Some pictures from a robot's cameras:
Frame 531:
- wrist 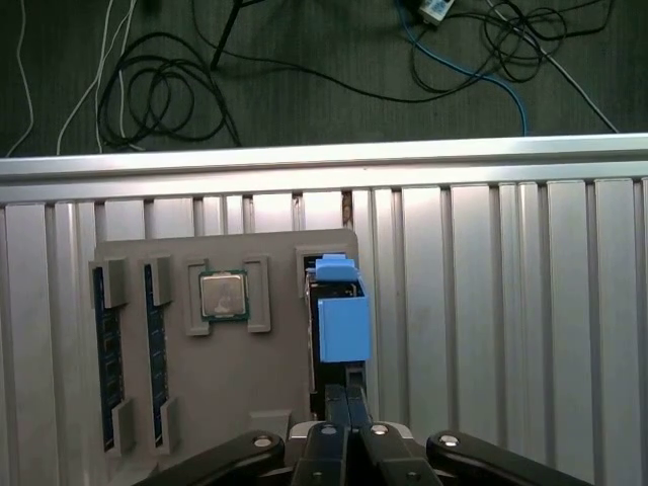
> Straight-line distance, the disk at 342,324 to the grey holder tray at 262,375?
17.7 centimetres
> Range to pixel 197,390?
31.7 centimetres
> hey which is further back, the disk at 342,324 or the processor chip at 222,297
the processor chip
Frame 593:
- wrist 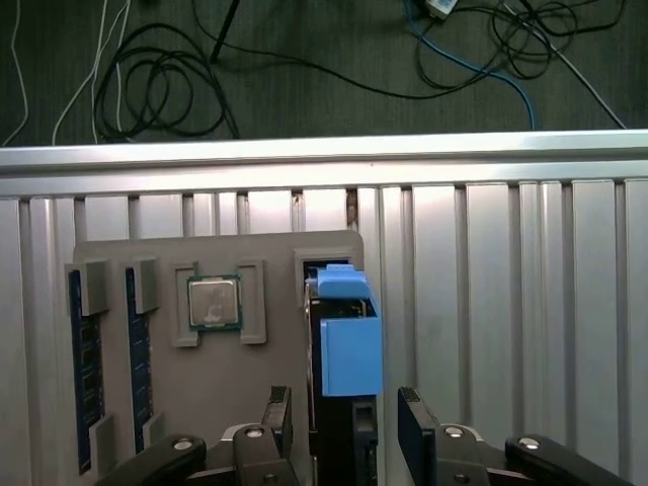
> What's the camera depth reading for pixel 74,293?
25.9 centimetres
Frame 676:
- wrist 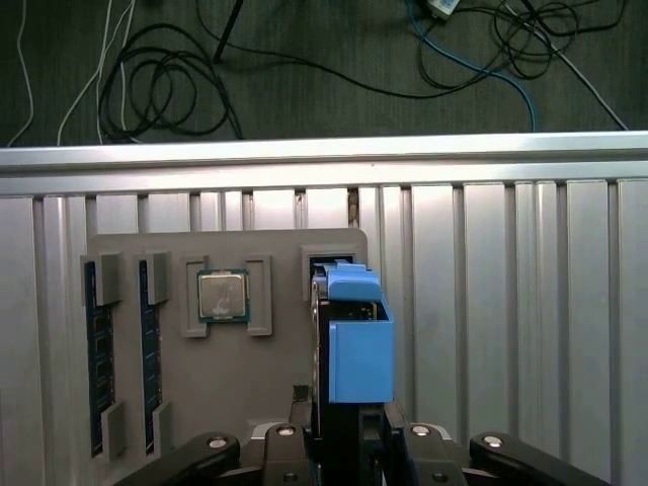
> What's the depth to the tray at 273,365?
29.8 centimetres
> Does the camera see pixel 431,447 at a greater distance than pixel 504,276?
nope
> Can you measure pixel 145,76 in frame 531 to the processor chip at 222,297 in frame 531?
110.5 centimetres
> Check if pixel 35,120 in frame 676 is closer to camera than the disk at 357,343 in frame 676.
nope
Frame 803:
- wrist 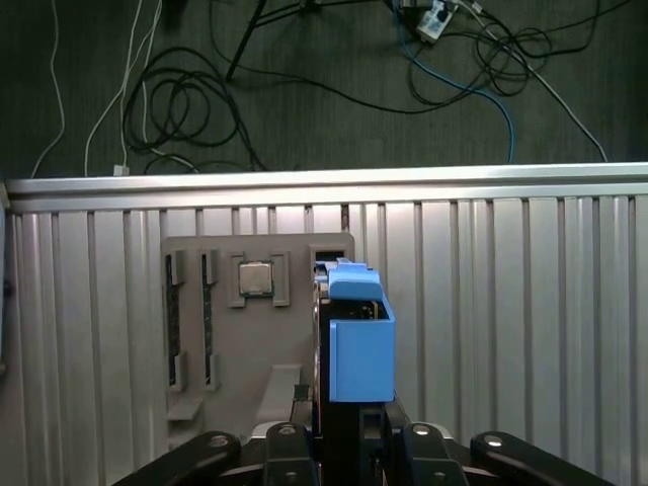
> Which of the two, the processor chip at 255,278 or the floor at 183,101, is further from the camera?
the floor
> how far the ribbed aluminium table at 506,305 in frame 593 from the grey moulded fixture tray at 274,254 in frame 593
17.5 centimetres
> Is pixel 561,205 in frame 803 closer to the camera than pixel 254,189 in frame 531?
nope
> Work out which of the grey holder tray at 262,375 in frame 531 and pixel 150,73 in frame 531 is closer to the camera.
the grey holder tray at 262,375 in frame 531
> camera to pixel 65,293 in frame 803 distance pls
43.9 centimetres
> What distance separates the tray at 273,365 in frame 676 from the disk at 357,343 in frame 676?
20.2 centimetres
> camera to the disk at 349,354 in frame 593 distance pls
13.4 centimetres
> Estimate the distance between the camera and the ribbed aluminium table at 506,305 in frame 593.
29.6 centimetres
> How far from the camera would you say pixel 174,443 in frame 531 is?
30.3 centimetres
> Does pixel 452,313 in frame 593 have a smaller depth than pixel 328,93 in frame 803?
yep
